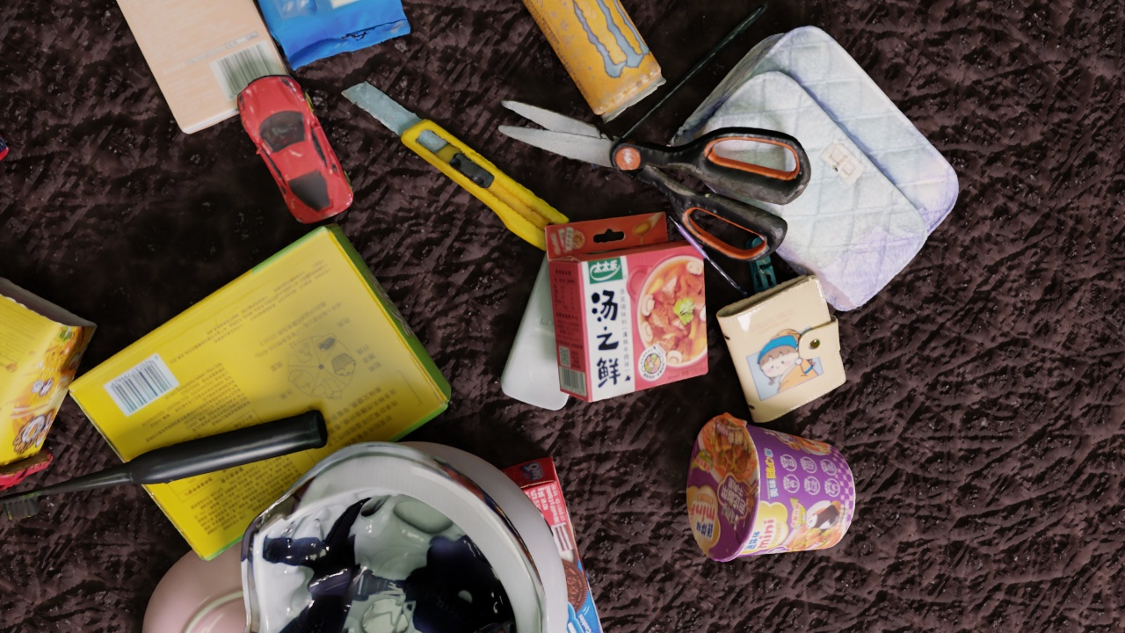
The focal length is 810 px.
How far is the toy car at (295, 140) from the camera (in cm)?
57.2
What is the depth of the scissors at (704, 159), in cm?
58.9
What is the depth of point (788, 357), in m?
0.625
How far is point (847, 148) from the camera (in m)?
0.572
